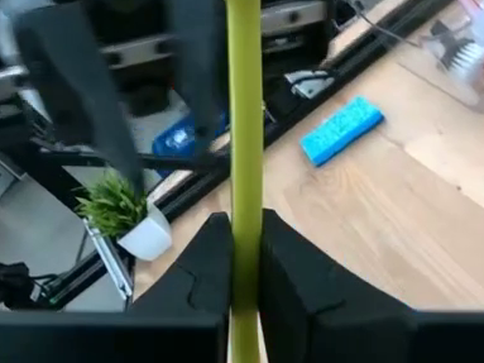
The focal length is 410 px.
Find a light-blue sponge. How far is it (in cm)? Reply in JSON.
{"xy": [359, 116], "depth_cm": 52.1}
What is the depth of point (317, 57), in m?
0.200
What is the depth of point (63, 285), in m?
0.791
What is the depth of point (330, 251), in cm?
41.6
